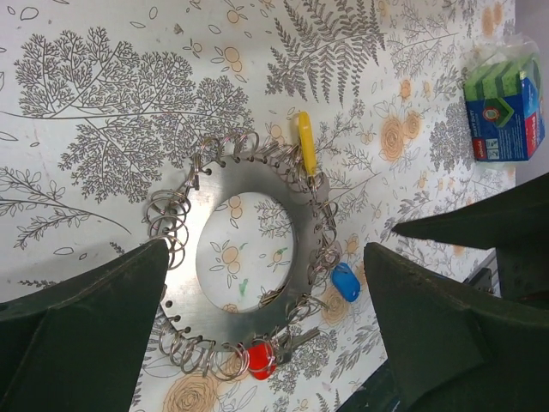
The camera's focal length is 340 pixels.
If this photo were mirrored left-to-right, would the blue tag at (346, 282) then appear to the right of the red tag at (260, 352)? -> No
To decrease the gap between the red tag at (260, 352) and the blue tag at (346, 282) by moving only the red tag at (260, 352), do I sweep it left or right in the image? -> Right
